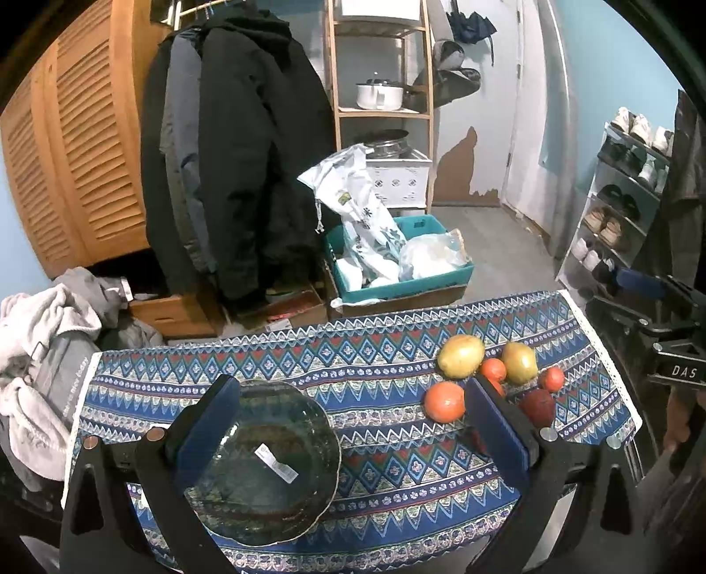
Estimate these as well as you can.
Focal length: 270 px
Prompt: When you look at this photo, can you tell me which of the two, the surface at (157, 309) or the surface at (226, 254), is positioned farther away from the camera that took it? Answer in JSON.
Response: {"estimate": "surface at (157, 309)"}

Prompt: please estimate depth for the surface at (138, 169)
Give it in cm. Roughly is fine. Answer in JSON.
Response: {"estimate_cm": 47}

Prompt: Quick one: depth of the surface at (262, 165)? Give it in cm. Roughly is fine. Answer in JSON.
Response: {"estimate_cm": 51}

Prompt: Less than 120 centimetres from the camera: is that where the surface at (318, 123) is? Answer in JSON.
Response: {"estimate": true}

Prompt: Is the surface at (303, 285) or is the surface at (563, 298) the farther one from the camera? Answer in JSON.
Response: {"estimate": "surface at (303, 285)"}

